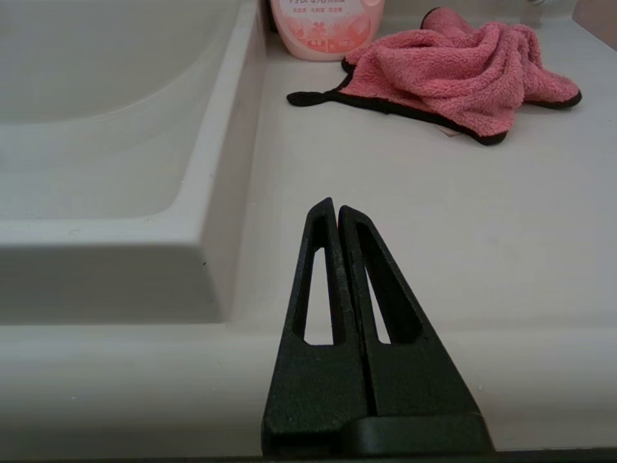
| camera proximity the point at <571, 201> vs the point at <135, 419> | The point at <135, 419> |
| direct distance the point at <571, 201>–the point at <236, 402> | 23.8 cm |
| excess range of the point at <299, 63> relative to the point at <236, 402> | 22.3 cm |
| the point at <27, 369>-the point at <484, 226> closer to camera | The point at <27, 369> |
